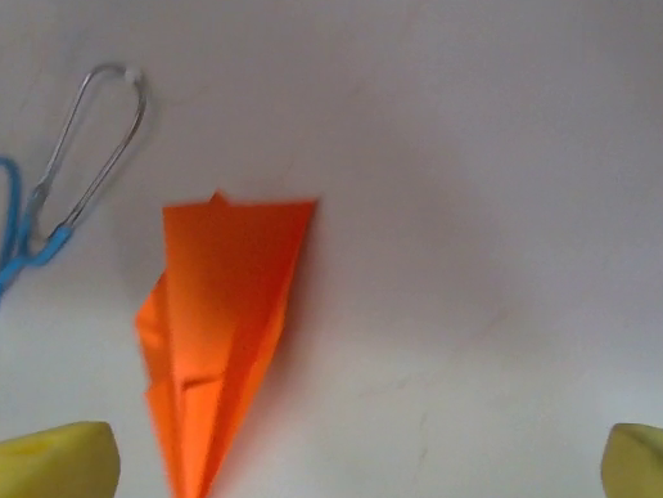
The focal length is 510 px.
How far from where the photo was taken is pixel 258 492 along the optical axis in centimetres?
27.5

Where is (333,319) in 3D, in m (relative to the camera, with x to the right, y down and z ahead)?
(0.001, 0.039, 0.280)

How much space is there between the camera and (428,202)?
26.9 cm

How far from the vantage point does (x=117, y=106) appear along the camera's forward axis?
0.45 metres

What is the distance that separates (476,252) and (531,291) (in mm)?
33

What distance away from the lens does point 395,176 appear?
11.18 inches

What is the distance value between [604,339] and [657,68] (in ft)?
0.42

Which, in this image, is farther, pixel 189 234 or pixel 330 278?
pixel 330 278

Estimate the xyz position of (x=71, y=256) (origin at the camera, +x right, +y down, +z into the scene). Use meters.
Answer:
(-0.215, 0.007, 0.425)

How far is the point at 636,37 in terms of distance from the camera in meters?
0.23

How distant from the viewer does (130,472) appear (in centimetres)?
32.9

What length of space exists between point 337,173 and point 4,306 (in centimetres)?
34.6

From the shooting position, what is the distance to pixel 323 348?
279mm

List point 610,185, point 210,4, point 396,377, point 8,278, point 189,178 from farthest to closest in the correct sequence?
1. point 8,278
2. point 210,4
3. point 189,178
4. point 396,377
5. point 610,185

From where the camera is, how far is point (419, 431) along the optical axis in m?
0.24

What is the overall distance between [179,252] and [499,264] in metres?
0.16

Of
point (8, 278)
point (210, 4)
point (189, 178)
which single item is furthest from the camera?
point (8, 278)

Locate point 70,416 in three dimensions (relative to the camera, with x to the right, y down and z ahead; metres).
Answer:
(-0.193, 0.124, 0.374)

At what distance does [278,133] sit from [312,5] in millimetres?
95

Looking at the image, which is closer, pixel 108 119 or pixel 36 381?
pixel 36 381

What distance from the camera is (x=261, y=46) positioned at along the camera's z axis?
0.37 metres

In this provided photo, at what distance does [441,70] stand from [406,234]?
97 mm

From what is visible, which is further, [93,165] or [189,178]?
[93,165]
